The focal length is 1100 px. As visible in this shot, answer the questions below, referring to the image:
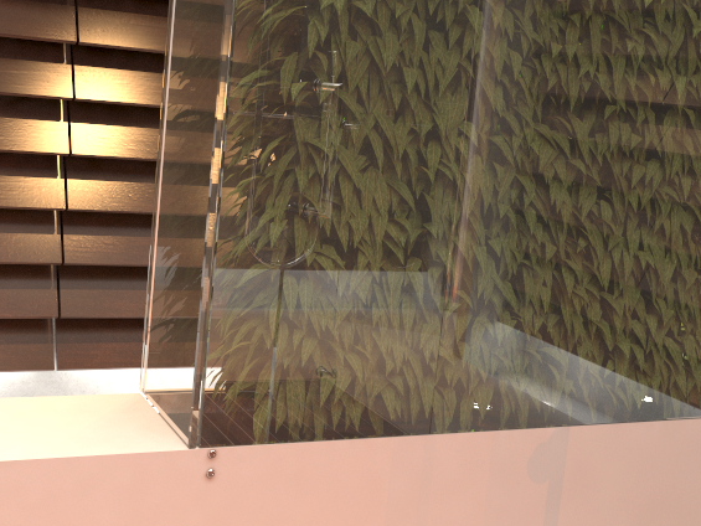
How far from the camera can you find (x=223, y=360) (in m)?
2.01

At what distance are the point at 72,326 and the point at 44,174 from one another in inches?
22.0

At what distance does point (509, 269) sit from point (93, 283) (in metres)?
2.10

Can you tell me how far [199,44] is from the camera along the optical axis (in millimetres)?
2008

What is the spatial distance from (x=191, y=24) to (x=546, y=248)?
0.85 metres

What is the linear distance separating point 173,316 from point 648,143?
1.06 m

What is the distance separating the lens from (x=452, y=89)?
2104mm

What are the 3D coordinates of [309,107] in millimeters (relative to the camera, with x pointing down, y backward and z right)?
(-282, -1985, -74)

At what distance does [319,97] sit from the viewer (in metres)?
1.99

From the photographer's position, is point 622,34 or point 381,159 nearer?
point 381,159

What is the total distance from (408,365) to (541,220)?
0.41 m

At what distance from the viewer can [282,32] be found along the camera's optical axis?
194cm

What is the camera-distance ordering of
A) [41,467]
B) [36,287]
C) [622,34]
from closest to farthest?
[41,467] → [622,34] → [36,287]

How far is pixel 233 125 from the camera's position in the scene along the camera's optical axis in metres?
1.93

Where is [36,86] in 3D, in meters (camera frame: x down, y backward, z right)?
(-0.59, -3.68, -1.05)

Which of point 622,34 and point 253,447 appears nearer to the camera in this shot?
point 253,447

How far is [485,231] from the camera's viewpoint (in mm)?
2197

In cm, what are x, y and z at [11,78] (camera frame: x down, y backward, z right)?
(-61, -365, -112)

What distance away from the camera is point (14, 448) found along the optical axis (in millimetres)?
1939

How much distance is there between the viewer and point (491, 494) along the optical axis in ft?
7.64

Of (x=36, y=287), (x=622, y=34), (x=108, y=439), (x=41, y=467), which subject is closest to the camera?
(x=41, y=467)

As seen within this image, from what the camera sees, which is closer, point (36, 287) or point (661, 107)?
point (661, 107)

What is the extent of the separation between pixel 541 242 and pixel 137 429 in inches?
34.9
